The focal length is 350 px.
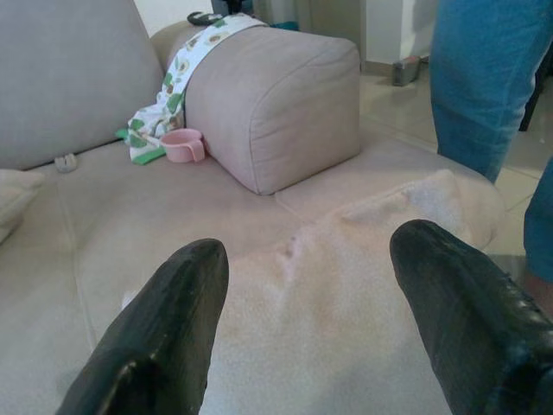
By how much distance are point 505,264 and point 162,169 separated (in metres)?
0.81

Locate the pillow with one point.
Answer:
[12,201]

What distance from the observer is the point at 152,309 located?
65mm

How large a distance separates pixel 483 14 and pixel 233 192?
1.684 ft

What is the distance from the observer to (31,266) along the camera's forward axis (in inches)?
18.21

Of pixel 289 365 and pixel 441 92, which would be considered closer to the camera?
pixel 289 365

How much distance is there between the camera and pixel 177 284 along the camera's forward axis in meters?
0.07

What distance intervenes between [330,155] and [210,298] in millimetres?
492

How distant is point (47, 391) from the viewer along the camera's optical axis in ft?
1.07

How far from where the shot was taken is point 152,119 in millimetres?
740

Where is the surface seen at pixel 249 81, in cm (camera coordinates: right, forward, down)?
(-3.9, 50.3, -18.6)

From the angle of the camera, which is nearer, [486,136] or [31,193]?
[31,193]

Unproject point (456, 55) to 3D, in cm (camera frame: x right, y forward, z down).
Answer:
(34.1, 64.9, -29.2)

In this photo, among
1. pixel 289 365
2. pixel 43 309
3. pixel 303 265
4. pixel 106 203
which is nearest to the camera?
pixel 289 365

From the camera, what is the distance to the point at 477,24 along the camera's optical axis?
0.59 m

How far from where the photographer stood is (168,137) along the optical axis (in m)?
0.66

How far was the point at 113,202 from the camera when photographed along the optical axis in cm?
56.4

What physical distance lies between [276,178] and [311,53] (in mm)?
185
